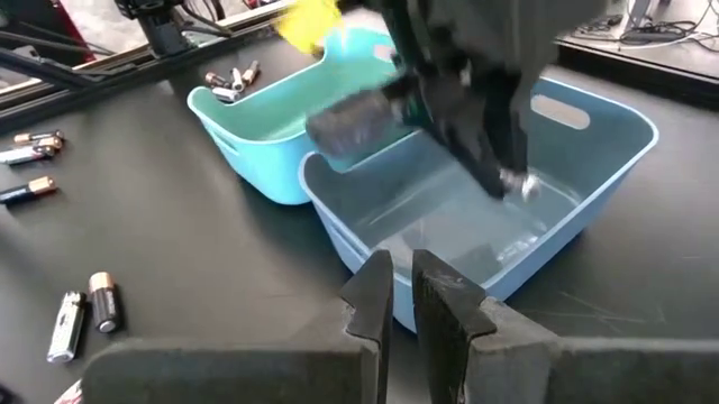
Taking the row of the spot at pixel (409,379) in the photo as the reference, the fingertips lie above it.
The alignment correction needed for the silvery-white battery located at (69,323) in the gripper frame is 0.210 meters to the left and 0.107 meters down.
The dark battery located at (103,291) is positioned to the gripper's left.
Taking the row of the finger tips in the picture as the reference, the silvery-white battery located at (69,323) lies below it.
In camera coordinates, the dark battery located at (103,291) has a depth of 0.259 meters.
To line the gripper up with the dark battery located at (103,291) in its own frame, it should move 0.197 meters to the left and 0.095 meters down.
